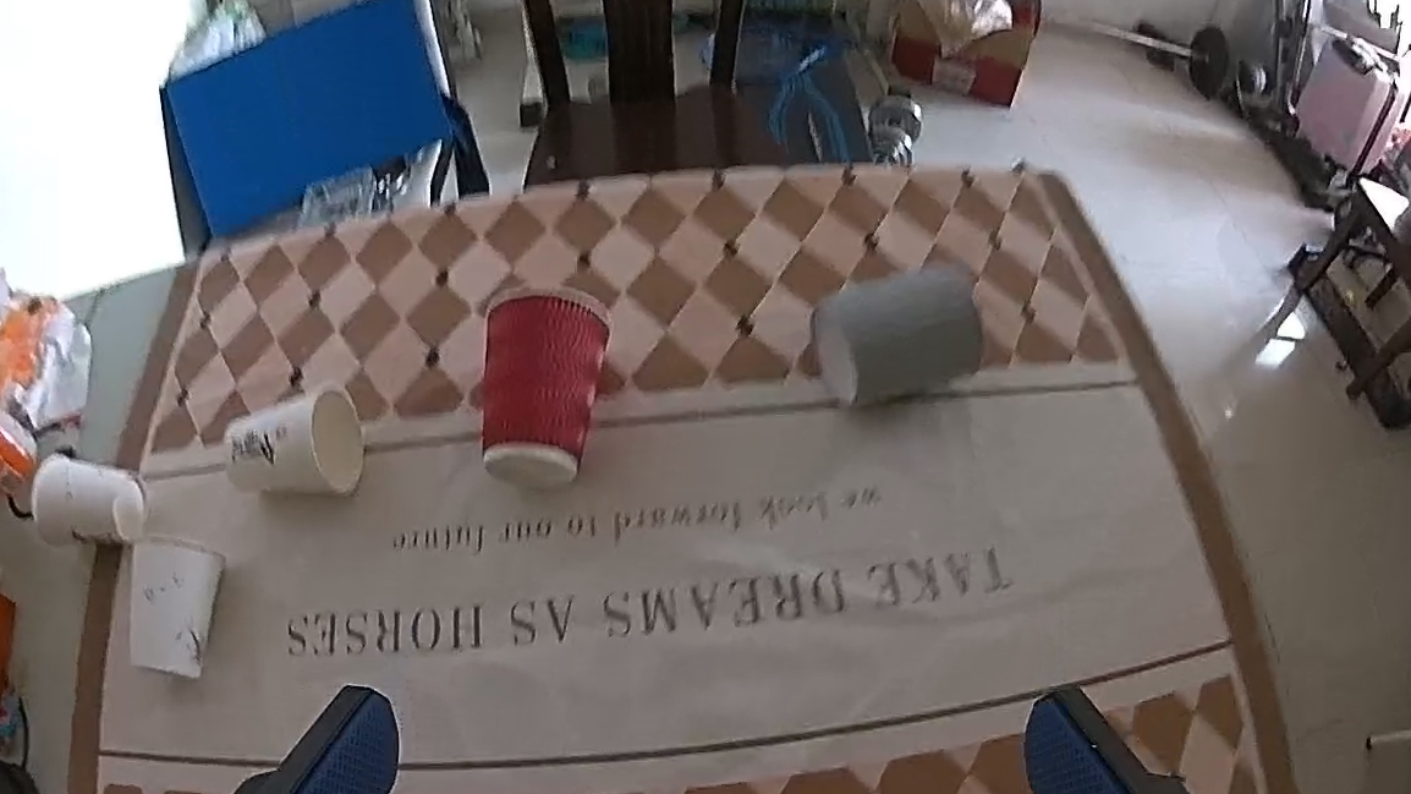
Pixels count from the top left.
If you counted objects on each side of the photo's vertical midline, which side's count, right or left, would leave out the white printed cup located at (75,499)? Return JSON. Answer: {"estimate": "right"}
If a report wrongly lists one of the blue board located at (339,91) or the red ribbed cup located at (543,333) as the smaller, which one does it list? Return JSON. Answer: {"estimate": "the blue board"}
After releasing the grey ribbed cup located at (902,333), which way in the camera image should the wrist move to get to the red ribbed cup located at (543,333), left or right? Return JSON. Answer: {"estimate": "left"}
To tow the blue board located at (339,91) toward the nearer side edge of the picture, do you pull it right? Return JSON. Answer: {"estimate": "no"}
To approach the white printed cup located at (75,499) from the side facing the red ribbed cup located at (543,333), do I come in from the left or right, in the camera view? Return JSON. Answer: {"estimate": "right"}
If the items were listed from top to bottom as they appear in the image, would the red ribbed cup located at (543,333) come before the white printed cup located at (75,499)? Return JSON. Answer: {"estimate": "yes"}
